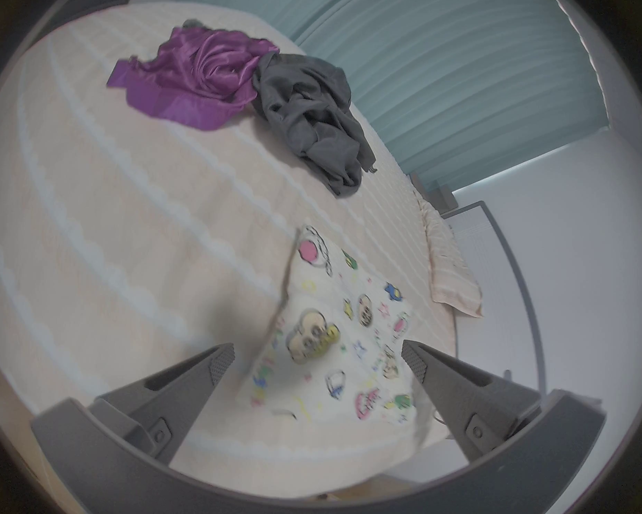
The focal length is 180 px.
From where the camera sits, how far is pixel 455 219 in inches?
46.17

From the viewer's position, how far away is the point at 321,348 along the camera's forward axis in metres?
0.150

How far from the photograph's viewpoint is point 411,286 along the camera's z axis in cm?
48.3

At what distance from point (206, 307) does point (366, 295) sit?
7.47 inches

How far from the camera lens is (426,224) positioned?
2.823 feet

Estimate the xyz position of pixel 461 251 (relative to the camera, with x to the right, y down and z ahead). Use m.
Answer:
(0.934, -0.034, 0.999)

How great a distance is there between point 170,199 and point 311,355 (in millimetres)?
191

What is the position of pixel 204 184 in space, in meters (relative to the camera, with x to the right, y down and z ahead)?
(-0.122, -0.076, 0.159)

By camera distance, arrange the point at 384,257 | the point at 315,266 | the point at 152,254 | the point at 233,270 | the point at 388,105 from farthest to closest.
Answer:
1. the point at 388,105
2. the point at 384,257
3. the point at 315,266
4. the point at 233,270
5. the point at 152,254

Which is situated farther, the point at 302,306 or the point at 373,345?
the point at 373,345

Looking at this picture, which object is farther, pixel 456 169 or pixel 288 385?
pixel 456 169

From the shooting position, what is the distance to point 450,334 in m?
0.726

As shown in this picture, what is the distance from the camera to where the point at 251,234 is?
0.604 feet

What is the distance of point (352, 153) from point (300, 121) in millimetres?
117

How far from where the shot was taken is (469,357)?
2.108 feet

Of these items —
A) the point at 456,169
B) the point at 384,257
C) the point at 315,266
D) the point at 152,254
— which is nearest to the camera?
the point at 152,254

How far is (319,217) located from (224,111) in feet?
0.662

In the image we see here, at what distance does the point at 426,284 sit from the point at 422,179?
1.307 metres

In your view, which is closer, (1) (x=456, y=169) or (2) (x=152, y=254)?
(2) (x=152, y=254)

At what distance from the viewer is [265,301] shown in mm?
172

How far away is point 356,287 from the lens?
0.737 ft

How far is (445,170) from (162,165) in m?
1.855

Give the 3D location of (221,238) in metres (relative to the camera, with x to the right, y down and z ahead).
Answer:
(-0.097, -0.018, 0.160)
